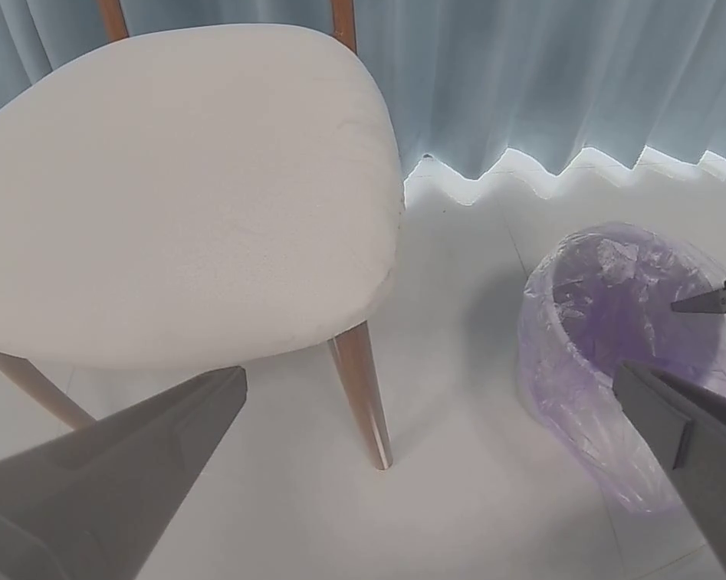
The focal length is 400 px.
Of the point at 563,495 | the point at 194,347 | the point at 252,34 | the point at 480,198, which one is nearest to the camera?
the point at 194,347

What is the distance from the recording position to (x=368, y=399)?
42.0 centimetres

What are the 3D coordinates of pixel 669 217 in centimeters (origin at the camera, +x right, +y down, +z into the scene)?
(73.0, -13.6, 77.2)

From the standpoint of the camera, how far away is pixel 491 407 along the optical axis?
584 millimetres

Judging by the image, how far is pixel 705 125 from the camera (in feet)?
2.367

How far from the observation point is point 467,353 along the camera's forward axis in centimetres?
63.2

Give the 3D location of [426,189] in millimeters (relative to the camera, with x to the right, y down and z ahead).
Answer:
(138, -216, 842)

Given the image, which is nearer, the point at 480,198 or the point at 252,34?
the point at 252,34

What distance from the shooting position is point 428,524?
0.523 meters

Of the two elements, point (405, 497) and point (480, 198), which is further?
point (480, 198)

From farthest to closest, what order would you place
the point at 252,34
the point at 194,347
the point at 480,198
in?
the point at 480,198 > the point at 252,34 > the point at 194,347

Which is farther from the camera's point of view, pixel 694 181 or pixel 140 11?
pixel 694 181

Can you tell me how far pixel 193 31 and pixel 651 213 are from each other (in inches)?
39.07

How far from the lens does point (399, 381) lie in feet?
2.031

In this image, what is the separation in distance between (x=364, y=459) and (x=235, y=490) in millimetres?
210

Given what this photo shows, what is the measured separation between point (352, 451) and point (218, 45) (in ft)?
1.857

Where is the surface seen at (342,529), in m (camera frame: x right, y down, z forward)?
(-0.037, 0.346, 0.560)

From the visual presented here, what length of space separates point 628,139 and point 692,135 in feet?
0.646

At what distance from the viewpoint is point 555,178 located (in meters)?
0.903

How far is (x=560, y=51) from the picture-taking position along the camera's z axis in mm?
654

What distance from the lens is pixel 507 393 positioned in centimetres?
59.2

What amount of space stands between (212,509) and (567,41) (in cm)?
105.9

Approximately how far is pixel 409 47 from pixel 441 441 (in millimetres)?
666
